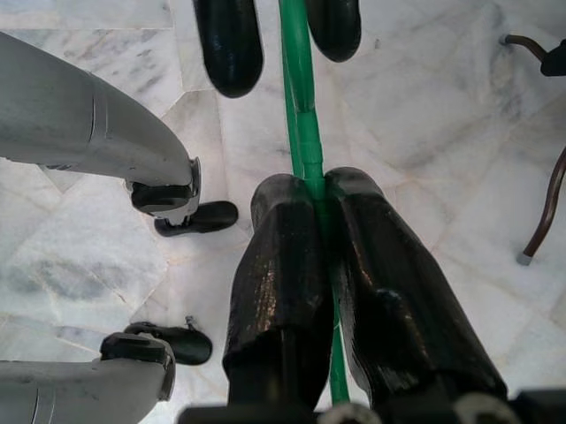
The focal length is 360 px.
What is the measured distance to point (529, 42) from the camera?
889 mm

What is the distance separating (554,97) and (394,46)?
44.0 centimetres

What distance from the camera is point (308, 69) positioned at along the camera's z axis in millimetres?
90

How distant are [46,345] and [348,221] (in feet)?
2.982

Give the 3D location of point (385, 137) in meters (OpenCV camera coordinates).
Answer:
(0.261, -0.182, 0.915)

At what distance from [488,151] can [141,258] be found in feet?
2.853

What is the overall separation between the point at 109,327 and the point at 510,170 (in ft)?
3.258

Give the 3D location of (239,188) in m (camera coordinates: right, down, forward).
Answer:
(-0.105, -0.047, 0.860)

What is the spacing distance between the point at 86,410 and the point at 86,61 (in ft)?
2.697

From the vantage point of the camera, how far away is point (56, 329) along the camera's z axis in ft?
2.463

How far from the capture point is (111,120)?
310 mm

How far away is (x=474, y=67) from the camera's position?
97.0cm

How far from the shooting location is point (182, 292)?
73.9 centimetres

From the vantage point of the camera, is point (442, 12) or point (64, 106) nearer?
point (64, 106)

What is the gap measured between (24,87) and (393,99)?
34.18 inches

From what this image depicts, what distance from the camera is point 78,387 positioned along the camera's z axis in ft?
0.993

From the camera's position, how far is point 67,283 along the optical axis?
71.8cm

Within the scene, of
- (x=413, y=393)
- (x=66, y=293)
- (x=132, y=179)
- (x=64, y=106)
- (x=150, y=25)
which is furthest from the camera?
(x=150, y=25)

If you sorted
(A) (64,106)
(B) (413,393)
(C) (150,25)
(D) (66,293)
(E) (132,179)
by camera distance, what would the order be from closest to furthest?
(B) (413,393) < (A) (64,106) < (E) (132,179) < (D) (66,293) < (C) (150,25)

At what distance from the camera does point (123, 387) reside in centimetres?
35.2

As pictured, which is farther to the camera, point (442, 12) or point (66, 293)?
point (442, 12)

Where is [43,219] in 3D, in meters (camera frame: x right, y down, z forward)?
(-0.507, 0.024, 0.756)

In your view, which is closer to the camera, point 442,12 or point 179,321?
point 179,321
